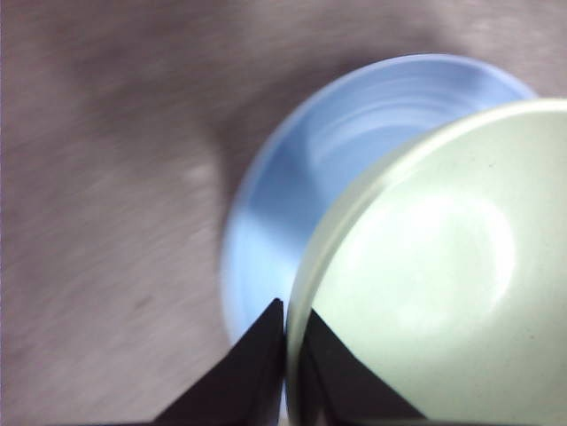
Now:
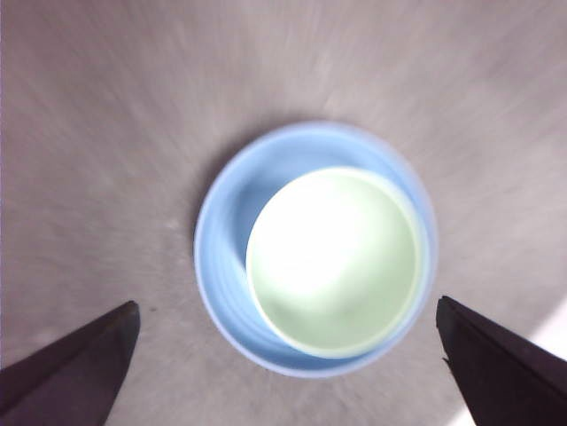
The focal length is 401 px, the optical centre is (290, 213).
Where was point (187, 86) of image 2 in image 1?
out of view
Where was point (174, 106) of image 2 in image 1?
out of view
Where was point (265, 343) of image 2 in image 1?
hidden
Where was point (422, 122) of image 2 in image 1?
out of view
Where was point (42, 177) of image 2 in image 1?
[5, 58]
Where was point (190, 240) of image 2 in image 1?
[229, 209]
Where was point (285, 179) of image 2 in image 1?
[390, 143]
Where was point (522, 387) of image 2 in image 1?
on the gripper
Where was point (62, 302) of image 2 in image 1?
[13, 268]
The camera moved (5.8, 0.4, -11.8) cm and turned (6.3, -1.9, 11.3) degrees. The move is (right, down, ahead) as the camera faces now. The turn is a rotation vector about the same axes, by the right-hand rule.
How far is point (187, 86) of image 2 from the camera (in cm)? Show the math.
Same point in image 1: out of view, so can't triangulate
Depth ≈ 32.1 cm
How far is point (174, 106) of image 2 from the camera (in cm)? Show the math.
Same point in image 1: out of view, so can't triangulate
Depth ≈ 32.0 cm
